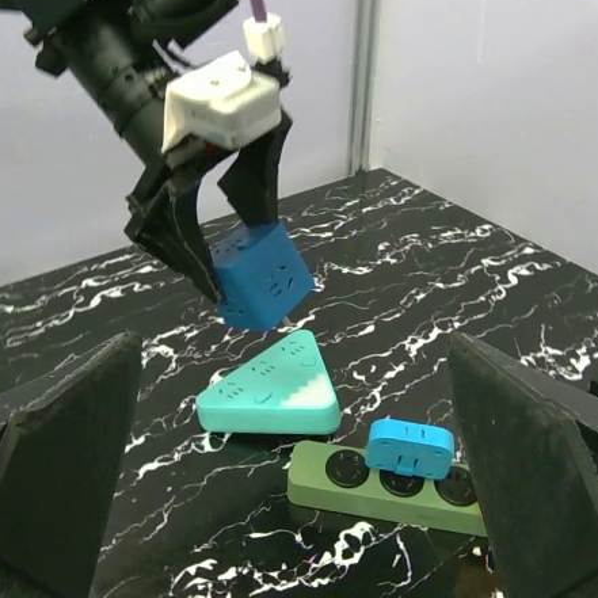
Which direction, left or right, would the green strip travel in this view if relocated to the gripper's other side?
Left.
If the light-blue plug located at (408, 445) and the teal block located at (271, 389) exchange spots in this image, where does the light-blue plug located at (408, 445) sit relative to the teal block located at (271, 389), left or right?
Left.
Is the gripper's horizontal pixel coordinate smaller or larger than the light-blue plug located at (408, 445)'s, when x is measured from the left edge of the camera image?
Smaller.
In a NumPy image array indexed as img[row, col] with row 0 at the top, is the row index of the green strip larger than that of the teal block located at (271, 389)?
Yes.
